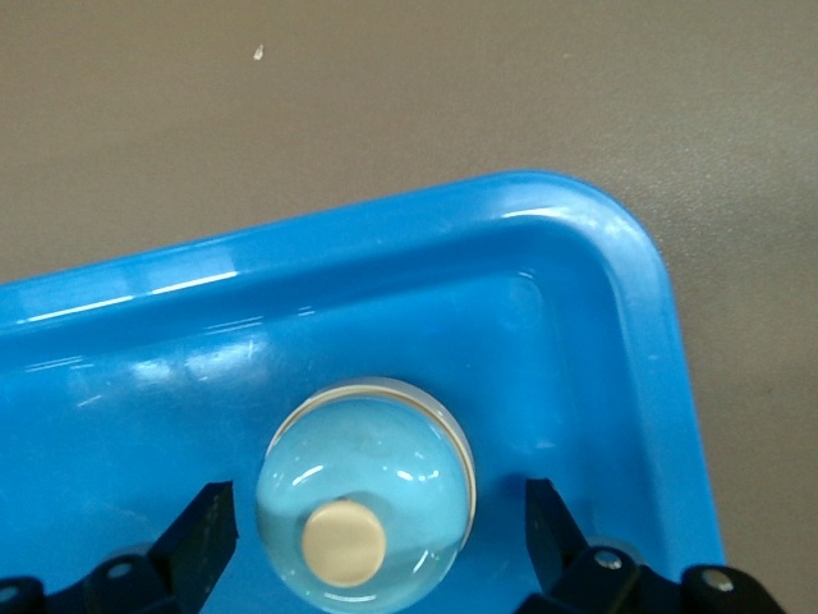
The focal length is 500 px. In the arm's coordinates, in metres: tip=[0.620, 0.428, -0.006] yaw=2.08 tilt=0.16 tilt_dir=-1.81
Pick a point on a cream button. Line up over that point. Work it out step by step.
Cream button: pixel (345, 537)
Where the gripper would land: (379, 489)
Gap right in the image ~ 0.000 m
Gap up in the image ~ 0.007 m (as if seen from straight overhead; perspective puts the point's pixel below the landing spot)
Image right, in the arm's axes = (cos(yaw), sin(yaw)) = (cos(2.08), sin(2.08)) = (-0.487, 0.873)
Image up, in the arm's axes = (-sin(yaw), cos(yaw)) = (-0.873, -0.487)
Move = gap right * image right + gap up * image up = 0.000 * (-0.487, 0.873) + 0.007 * (-0.873, -0.487) = (-0.006, -0.003) m
New position = tip + move = (0.620, 0.428) + (-0.006, -0.003) = (0.614, 0.425) m
Distance to move = sqrt((-0.006)**2 + (-0.003)**2) = 0.007 m
Lined up already (within 0.02 m)? 0.007 < 0.02, so yes
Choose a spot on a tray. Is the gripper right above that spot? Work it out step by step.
Tray: pixel (509, 293)
Where the gripper would land: (379, 489)
Gap right in the image ~ 0.041 m
Gap up in the image ~ 0.064 m
Image right, in the arm's axes = (cos(yaw), sin(yaw)) = (cos(2.08), sin(2.08)) = (-0.487, 0.873)
Image up, in the arm's axes = (-sin(yaw), cos(yaw)) = (-0.873, -0.487)
Move = gap right * image right + gap up * image up = 0.041 * (-0.487, 0.873) + 0.064 * (-0.873, -0.487) = (-0.076, 0.005) m
New position = tip + move = (0.620, 0.428) + (-0.076, 0.005) = (0.544, 0.433) m
Distance to move = sqrt((-0.076)**2 + 0.005**2) = 0.076 m
Lined up (within 0.02 m)? 0.076 >= 0.02, so no
